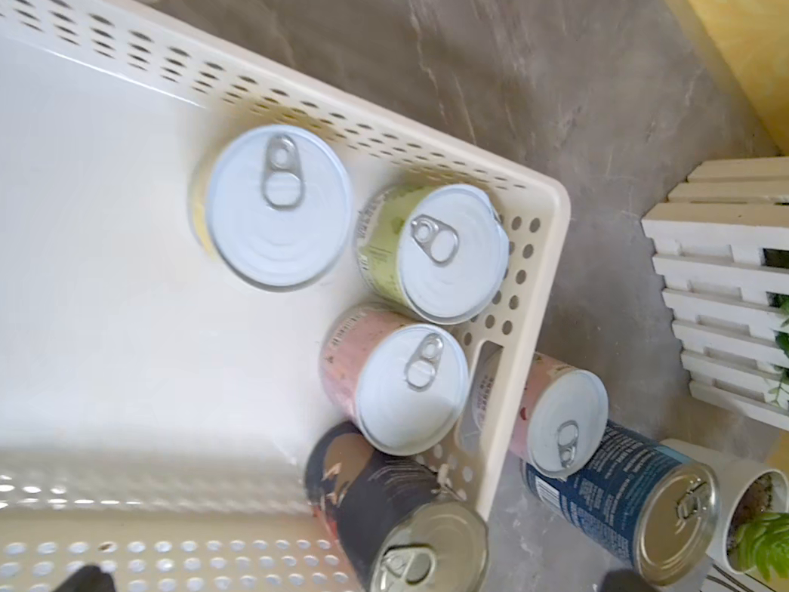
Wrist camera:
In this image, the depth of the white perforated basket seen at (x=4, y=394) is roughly 26.6 cm.
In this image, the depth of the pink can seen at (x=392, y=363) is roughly 29.1 cm.
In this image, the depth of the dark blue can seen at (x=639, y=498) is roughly 33.8 cm.
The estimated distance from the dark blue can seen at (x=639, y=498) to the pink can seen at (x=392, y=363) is 19.7 cm.
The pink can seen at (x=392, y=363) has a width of 9.3 cm.
